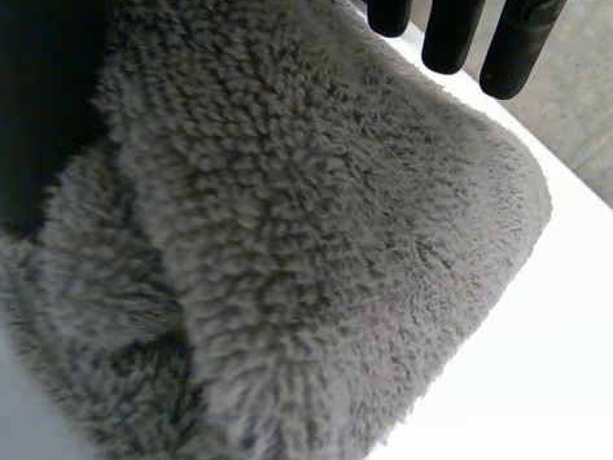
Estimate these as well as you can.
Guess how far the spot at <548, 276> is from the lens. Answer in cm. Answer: It's roughly 27.1 cm from the lens.
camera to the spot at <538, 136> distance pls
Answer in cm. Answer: That's 60.2 cm.
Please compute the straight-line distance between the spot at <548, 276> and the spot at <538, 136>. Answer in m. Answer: Approximately 0.387 m.
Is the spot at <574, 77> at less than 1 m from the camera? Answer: yes
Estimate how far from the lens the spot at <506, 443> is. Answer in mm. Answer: The spot at <506, 443> sits about 155 mm away.
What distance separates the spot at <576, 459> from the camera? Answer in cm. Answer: Maybe 16.8 cm.
